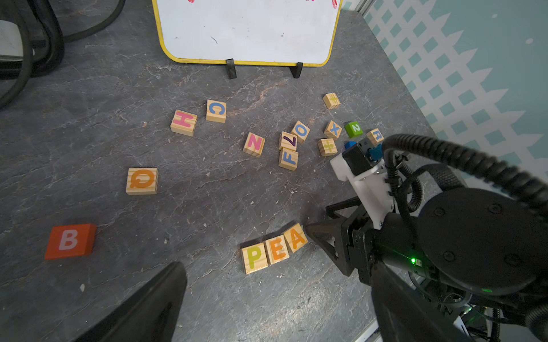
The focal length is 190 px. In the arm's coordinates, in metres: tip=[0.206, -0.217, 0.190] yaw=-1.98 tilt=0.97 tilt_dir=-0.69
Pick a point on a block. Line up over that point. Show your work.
Block: at (71, 239)
Going straight down, the gripper lands at: (224, 267)
Error right in the picture ≈ -0.158 m
Error up in the picture ≈ 0.025 m
Picture right, in the arm's axes = (cos(yaw), sin(yaw)) = (cos(-1.98), sin(-1.98)) = (-0.398, -0.917)
Picture up, in the arm's axes = (-sin(yaw), cos(yaw)) = (0.917, -0.398)
Move = error right · picture right + error up · picture up = -0.158 · (-0.398, -0.917) + 0.025 · (0.917, -0.398) = (0.086, 0.135) m
New position = tip + move = (0.206, -0.217) + (0.086, 0.135) = (0.292, -0.082) m
Distance to move = √(0.086² + 0.135²) = 0.160 m
Lined up before the move (within 0.02 m)? 0.160 ≥ 0.02, so no
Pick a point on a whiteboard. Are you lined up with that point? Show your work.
Whiteboard: at (259, 32)
Going straight down, the gripper lands at: (224, 267)
Error right in the picture ≈ 0.012 m
Error up in the picture ≈ 0.356 m
Picture right, in the arm's axes = (cos(yaw), sin(yaw)) = (cos(-1.98), sin(-1.98)) = (-0.398, -0.917)
Picture up, in the arm's axes = (-sin(yaw), cos(yaw)) = (0.917, -0.398)
Move = error right · picture right + error up · picture up = 0.012 · (-0.398, -0.917) + 0.356 · (0.917, -0.398) = (0.322, -0.153) m
New position = tip + move = (0.206, -0.217) + (0.322, -0.153) = (0.528, -0.370) m
Distance to move = √(0.322² + (-0.153)²) = 0.357 m
Lined up (within 0.02 m)? 0.357 ≥ 0.02, so no
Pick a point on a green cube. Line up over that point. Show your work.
Green cube: at (354, 131)
Going straight down, the gripper lands at: (224, 267)
Error right in the picture ≈ 0.248 m
Error up in the picture ≈ 0.248 m
Picture right, in the arm's axes = (cos(yaw), sin(yaw)) = (cos(-1.98), sin(-1.98)) = (-0.398, -0.917)
Picture up, in the arm's axes = (-sin(yaw), cos(yaw)) = (0.917, -0.398)
Move = error right · picture right + error up · picture up = 0.248 · (-0.398, -0.917) + 0.248 · (0.917, -0.398) = (0.129, -0.326) m
New position = tip + move = (0.206, -0.217) + (0.129, -0.326) = (0.335, -0.543) m
Distance to move = √(0.129² + (-0.326)²) = 0.351 m
Lined up before the move (within 0.02 m)? 0.351 ≥ 0.02, so no
